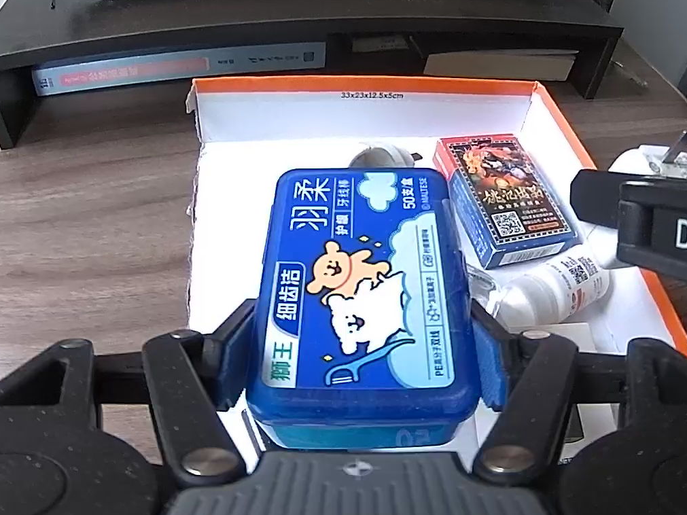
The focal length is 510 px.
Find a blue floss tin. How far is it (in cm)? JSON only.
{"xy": [365, 357], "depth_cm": 11.9}
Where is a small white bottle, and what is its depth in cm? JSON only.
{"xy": [569, 280], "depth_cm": 23.4}
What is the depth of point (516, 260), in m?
0.272
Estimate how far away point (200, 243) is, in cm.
26.6
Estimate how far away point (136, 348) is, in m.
0.220
